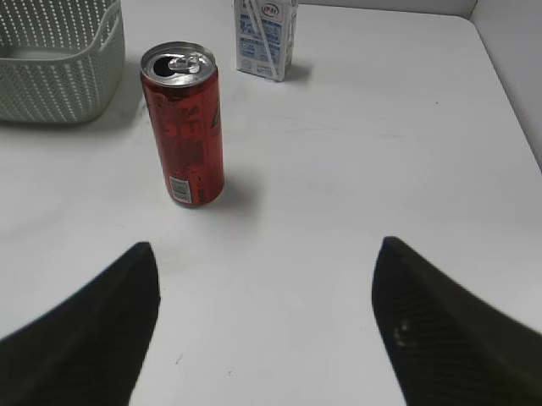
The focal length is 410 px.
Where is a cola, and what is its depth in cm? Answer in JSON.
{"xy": [187, 127], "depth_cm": 30.6}
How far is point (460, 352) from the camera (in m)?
0.076
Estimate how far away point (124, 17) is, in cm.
58.0
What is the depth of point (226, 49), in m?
0.543
